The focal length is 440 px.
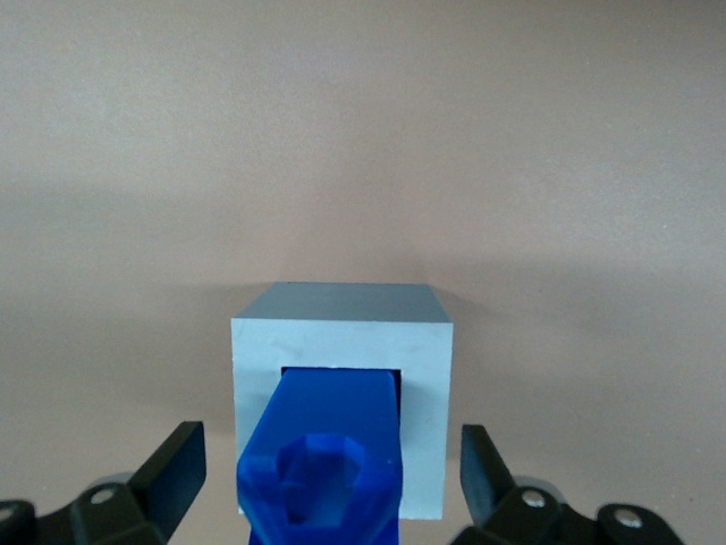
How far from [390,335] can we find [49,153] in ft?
0.719

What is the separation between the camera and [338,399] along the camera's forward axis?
0.155m

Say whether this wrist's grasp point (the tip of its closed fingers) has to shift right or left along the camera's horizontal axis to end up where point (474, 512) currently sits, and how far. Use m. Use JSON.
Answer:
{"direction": "right", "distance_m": 0.040}

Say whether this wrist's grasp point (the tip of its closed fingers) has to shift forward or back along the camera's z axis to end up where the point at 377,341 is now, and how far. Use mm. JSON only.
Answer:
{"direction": "forward", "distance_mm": 21}

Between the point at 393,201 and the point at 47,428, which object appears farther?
the point at 47,428

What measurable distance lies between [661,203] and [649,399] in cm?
11.8

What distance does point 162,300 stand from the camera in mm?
256

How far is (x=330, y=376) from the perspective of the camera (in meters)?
0.172

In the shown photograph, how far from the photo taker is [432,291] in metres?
0.240

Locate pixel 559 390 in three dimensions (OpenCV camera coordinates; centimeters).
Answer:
(11.6, 7.1, 26.4)

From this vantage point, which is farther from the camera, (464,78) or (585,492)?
(585,492)

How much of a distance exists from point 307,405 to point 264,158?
0.148 meters

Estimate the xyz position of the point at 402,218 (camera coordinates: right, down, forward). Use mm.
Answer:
(19, -31, 247)

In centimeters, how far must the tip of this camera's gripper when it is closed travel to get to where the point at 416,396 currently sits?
3.9

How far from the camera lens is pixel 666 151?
0.791ft

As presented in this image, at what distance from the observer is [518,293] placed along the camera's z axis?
254 millimetres

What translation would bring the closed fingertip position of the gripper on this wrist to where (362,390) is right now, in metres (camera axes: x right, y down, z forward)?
(0.008, -0.010, 0.007)

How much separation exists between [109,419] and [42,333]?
6.6 cm

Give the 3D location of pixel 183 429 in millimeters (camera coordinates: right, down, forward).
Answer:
(-55, 47, 130)

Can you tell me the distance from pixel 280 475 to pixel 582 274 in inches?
8.13

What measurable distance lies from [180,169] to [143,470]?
179 millimetres

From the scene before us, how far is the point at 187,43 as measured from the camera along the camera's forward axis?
0.762 feet

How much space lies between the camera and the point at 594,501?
0.277 meters

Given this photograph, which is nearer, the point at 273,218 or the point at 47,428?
the point at 273,218

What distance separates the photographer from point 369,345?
17.6cm
